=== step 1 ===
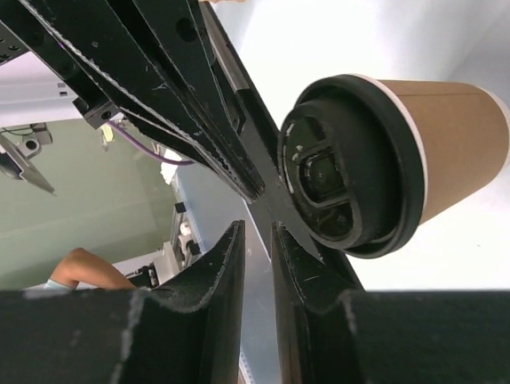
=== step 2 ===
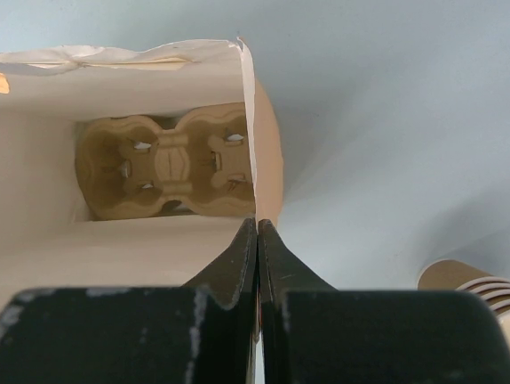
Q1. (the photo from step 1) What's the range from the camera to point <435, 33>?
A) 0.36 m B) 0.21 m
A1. B)

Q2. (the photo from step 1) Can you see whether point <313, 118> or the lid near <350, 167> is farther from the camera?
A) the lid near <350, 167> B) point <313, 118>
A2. B)

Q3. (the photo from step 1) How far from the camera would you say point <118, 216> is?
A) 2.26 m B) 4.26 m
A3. A)

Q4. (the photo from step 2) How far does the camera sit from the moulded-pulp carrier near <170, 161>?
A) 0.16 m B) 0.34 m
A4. B)

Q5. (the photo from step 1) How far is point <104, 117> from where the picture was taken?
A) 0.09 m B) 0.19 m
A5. B)

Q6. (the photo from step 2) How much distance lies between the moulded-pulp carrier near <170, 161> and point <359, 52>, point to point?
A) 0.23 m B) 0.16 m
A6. A)

